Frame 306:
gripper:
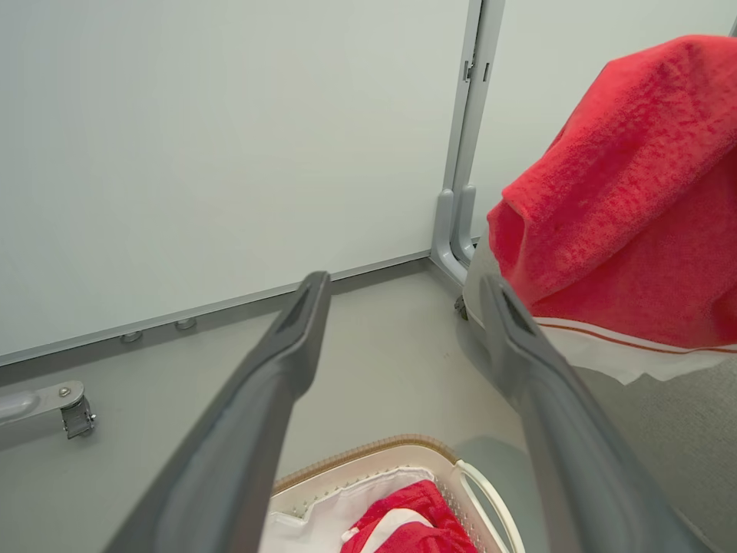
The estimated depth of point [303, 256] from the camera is 76.2 cm.
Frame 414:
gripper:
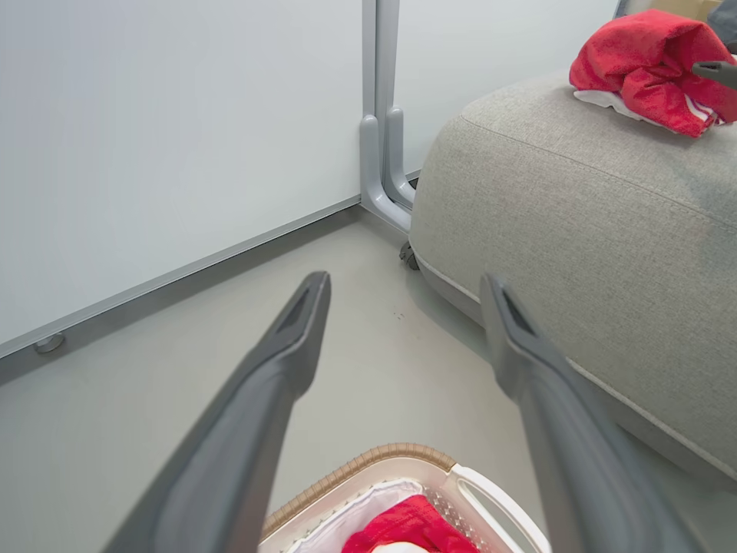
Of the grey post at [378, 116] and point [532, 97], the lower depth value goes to point [532, 97].
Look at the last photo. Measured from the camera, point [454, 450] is 46.9 cm away.
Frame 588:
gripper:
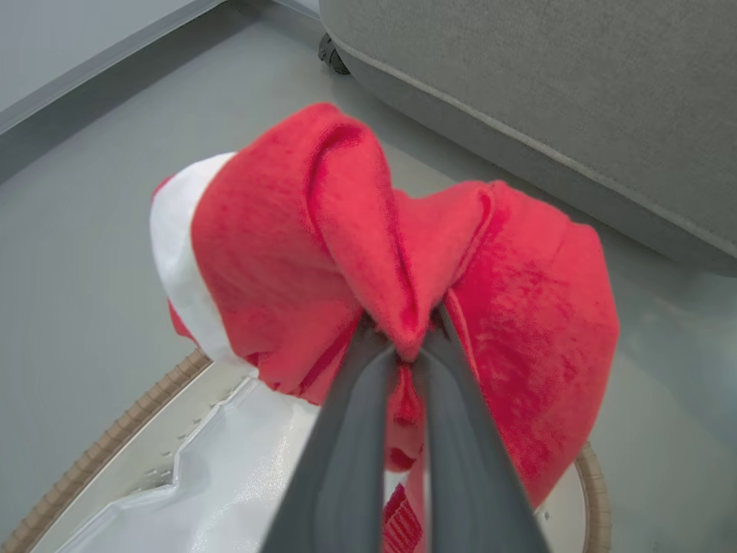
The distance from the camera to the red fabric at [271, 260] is 9.3 cm.
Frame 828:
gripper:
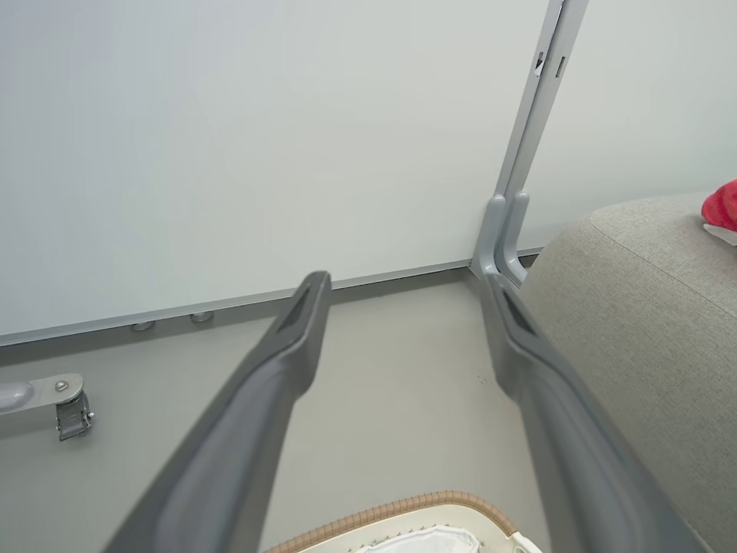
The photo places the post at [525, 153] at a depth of 70.8 cm.
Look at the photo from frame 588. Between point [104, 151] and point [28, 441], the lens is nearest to point [28, 441].
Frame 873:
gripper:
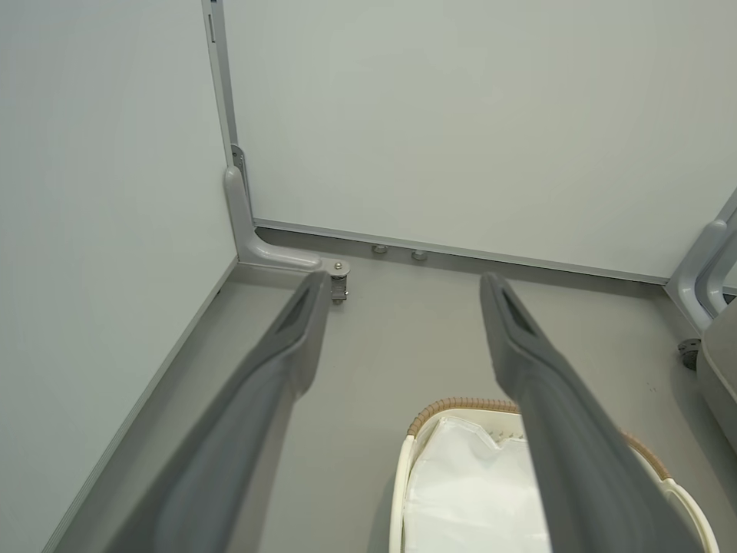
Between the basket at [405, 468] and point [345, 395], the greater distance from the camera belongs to point [345, 395].
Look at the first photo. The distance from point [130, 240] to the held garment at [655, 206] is 66.7 cm.
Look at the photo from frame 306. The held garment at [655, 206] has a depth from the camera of 18.5 cm.
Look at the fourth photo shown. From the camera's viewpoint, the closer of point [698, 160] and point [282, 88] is point [282, 88].
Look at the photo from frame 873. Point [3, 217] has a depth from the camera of 27.8 cm.
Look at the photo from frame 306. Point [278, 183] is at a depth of 65.6 cm.
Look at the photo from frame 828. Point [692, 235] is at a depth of 42.3 cm.
